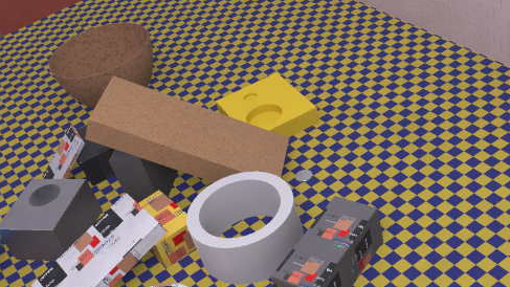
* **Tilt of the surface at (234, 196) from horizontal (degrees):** 90
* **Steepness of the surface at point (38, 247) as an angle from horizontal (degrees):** 90
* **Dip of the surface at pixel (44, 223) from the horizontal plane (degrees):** 0
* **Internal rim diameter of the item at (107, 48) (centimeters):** 13.0
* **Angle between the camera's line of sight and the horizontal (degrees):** 36
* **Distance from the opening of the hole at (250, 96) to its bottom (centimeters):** 0.4
